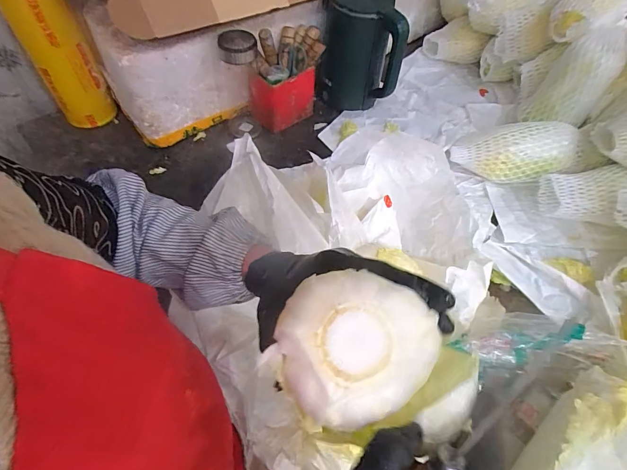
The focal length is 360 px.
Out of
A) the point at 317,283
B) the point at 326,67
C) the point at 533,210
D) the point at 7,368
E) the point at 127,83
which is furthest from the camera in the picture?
the point at 326,67

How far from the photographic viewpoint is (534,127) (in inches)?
27.87

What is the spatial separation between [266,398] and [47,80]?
0.69 meters

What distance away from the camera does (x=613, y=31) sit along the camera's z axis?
665 millimetres

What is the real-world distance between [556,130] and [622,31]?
0.623ft

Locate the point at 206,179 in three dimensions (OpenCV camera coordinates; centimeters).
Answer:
(-22.2, -11.5, 75.9)

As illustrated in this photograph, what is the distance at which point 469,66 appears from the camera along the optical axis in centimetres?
95.2

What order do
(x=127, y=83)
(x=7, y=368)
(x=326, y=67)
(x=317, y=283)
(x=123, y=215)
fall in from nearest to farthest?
1. (x=7, y=368)
2. (x=317, y=283)
3. (x=123, y=215)
4. (x=127, y=83)
5. (x=326, y=67)

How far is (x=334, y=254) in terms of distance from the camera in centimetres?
29.2

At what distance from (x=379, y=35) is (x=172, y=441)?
763 mm

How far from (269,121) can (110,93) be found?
1.053 feet

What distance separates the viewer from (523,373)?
534mm

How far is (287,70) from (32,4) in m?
0.41

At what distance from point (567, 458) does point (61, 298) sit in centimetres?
46.4

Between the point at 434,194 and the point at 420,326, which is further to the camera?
the point at 434,194

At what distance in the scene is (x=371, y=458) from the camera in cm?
20.5

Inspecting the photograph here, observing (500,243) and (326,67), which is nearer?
(500,243)

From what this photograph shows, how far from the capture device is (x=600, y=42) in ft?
2.22

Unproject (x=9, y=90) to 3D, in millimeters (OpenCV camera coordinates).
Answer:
(-623, -297, 747)

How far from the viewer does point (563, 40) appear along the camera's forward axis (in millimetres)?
735

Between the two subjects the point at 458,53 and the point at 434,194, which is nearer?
the point at 434,194

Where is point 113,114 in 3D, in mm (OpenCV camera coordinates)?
(-418, -253, 765)

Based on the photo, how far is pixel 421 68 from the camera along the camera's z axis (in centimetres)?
96.7
